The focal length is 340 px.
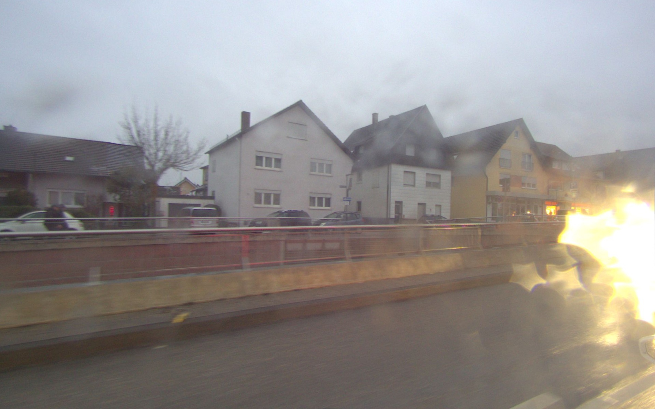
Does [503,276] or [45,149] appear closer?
[503,276]

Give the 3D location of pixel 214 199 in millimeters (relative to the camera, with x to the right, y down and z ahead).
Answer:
(-10498, -683, 30386)

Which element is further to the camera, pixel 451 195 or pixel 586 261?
pixel 451 195

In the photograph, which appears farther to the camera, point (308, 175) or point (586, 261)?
point (308, 175)

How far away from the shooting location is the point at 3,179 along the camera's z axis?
26.4 m

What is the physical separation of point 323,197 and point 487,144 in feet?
76.1

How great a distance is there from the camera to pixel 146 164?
44.8 feet

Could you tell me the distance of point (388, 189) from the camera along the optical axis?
111 feet

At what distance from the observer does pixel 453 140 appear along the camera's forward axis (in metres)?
46.8

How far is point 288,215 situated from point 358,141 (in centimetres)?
2395

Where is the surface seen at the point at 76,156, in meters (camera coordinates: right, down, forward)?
(-21.74, -4.17, 28.84)

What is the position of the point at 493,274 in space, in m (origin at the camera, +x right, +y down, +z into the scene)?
(3.57, 1.42, 7.32)

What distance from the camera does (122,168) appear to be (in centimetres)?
2596

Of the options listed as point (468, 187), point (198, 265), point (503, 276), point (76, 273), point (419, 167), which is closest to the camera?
point (503, 276)

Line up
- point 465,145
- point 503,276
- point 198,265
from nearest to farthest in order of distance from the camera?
point 503,276 → point 198,265 → point 465,145

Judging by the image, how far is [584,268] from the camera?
862 cm

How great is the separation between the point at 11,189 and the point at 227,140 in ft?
50.4

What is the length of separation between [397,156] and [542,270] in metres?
26.5

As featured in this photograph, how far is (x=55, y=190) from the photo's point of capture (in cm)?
2711

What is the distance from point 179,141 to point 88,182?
20.8 m

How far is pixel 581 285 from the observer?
6677mm

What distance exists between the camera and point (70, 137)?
31.4 metres

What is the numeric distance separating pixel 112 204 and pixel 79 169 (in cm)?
422
